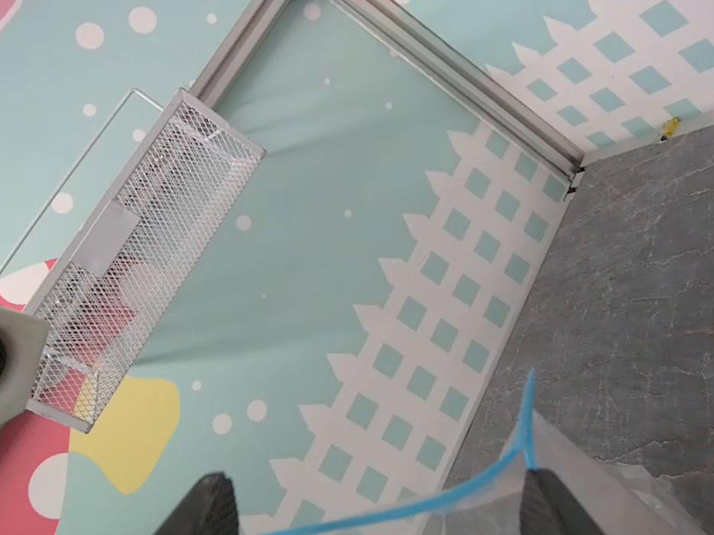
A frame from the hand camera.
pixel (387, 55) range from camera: 630 millimetres
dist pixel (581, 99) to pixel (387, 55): 240 millimetres
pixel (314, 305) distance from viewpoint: 603 millimetres
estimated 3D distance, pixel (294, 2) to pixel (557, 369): 484 millimetres
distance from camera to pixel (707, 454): 312 millimetres
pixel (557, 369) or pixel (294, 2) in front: Pixel (557, 369)
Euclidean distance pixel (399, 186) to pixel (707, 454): 408 millimetres
